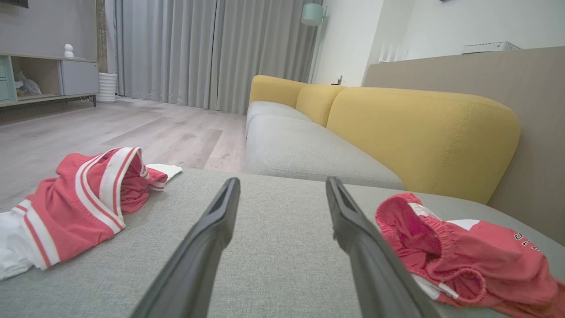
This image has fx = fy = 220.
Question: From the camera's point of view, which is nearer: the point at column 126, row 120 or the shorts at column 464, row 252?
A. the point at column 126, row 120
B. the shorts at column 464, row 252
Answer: B

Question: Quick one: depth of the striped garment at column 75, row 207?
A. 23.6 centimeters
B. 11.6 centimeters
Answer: A

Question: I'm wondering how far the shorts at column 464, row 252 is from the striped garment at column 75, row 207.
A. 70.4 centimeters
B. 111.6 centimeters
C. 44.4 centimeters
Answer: C

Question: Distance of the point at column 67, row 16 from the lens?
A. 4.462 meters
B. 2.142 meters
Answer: B

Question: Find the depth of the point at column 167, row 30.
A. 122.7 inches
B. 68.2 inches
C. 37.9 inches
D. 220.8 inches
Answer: A

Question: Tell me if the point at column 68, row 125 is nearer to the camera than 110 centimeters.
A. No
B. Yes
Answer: A

